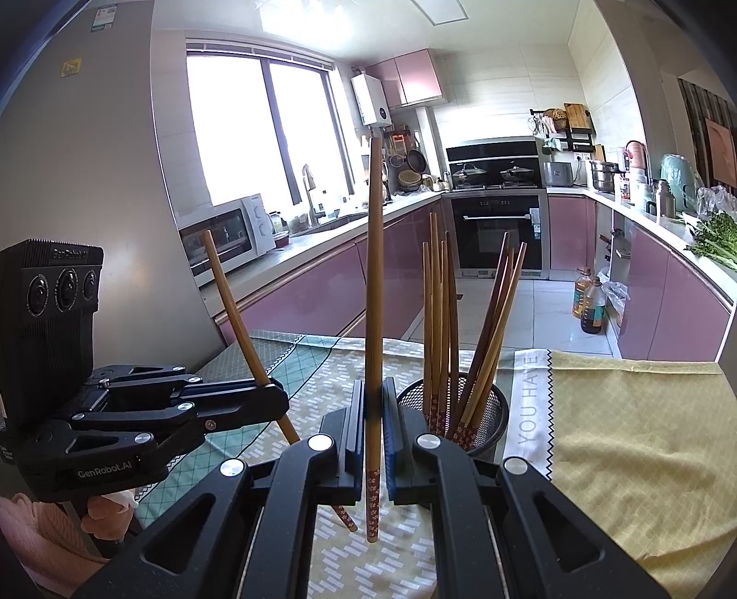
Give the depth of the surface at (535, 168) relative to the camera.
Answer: 194.8cm
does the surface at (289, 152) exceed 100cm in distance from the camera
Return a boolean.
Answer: true
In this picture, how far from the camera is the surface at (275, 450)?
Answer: 30.0cm
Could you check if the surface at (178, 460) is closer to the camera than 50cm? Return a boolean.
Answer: true
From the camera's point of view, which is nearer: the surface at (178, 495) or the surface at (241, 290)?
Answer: the surface at (178, 495)
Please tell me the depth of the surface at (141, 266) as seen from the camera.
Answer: 43.6cm
